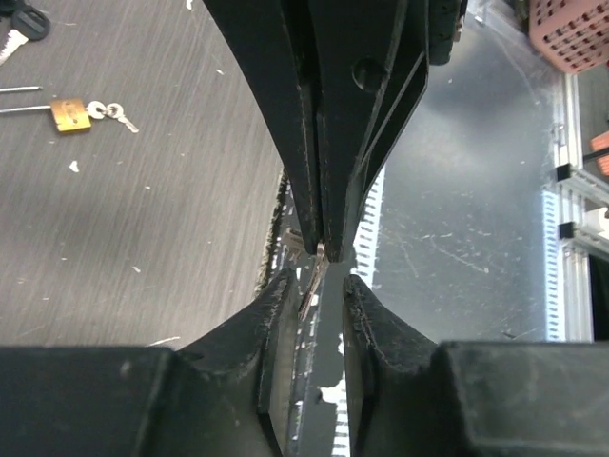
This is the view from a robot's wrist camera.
Compute the depth of the spot at pixel (64,178) in camera coordinates.
1) 169.3 cm
2) 78.9 cm
3) 36.8 cm
4) 363.1 cm
3) 36.8 cm

Out of the spot at pixel (273,326) and the spot at pixel (411,189), which one is the farther away?
1) the spot at pixel (273,326)
2) the spot at pixel (411,189)
2) the spot at pixel (411,189)

the camera and the spot at pixel (301,52) more than 5 cm apart?
1) Yes
2) No
1) Yes

Measure how far the spot at pixel (396,239) and the spot at pixel (178,281) are from each other.
1) 14.2 cm
2) 27.0 cm
3) 7.5 cm
4) 51.5 cm
2) 27.0 cm

Distance, the spot at pixel (64,178) to the spot at pixel (411,189)?
1) 4.4 cm
2) 19.2 cm
3) 9.2 cm
4) 39.9 cm
4) 39.9 cm

